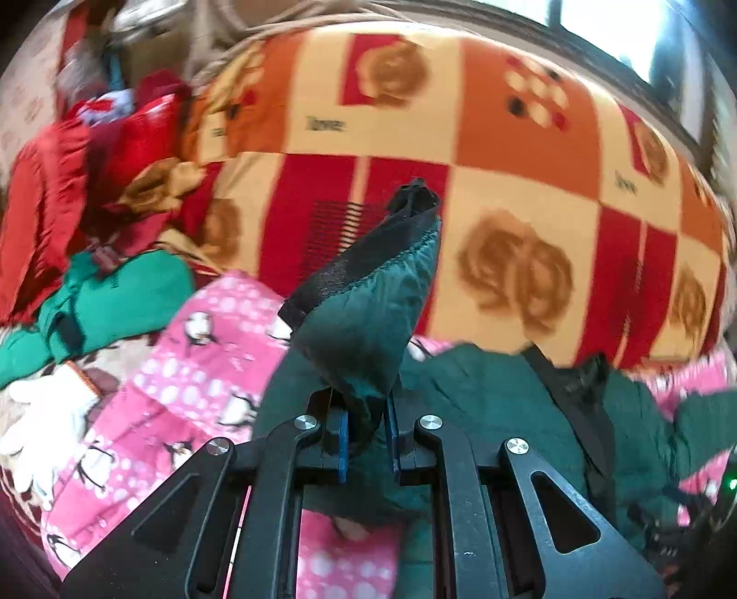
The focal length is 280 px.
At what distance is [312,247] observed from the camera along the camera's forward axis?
1.345 feet

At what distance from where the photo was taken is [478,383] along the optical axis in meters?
0.31

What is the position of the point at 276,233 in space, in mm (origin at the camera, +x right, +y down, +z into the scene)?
(-137, -106, 413)

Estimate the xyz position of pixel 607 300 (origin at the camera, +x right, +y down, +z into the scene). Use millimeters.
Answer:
(414, -3, 354)

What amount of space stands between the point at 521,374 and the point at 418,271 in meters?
0.33

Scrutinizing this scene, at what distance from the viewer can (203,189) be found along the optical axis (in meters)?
0.40

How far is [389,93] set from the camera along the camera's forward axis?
1.127ft

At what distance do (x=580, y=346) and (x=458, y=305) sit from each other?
0.24 m

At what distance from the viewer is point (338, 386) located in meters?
0.09

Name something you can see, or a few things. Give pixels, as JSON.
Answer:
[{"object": "teal green sweater", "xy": [119, 295]}]

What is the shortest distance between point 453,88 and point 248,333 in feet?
1.52

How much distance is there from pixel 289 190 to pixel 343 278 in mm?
382

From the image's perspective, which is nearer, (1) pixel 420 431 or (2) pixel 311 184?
(1) pixel 420 431

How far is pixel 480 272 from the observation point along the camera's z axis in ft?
1.25

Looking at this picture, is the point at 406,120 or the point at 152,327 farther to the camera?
the point at 406,120

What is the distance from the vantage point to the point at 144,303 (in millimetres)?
281

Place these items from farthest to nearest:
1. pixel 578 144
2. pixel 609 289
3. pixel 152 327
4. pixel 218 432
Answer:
pixel 609 289, pixel 578 144, pixel 152 327, pixel 218 432

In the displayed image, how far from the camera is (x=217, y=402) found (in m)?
0.27
